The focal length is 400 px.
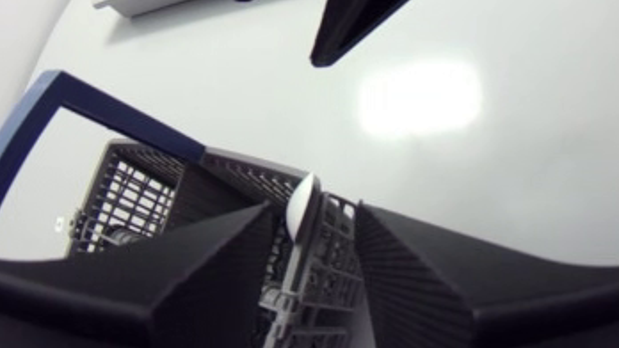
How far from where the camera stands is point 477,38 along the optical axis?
0.946 ft

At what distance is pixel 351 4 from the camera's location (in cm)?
11.4

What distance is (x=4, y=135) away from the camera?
0.107 m

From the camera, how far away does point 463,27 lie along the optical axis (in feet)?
0.976

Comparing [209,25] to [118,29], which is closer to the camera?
[209,25]

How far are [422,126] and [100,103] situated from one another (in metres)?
0.218

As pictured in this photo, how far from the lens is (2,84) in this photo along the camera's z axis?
22.05 inches

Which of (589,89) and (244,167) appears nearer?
(244,167)

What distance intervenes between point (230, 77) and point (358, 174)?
0.169 meters

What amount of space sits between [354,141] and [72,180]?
34.3cm

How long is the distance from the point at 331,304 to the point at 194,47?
33.0cm

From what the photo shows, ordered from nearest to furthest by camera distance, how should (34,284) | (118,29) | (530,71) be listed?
(34,284), (530,71), (118,29)

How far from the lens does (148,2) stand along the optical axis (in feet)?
1.507

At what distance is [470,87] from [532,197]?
9.5 cm

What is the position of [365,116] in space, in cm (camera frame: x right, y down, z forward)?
(4.3, -4.4, 30.4)

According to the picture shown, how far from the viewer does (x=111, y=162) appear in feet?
0.756

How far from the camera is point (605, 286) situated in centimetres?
3.9

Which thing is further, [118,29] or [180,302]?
[118,29]

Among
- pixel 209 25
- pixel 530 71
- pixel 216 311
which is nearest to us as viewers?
pixel 216 311

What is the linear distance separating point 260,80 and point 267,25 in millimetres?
68

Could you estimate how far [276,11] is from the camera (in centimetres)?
38.7

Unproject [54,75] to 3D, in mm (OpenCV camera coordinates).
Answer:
(-89, -31, 117)

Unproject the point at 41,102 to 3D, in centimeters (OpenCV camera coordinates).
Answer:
(-9.1, -2.1, 11.3)
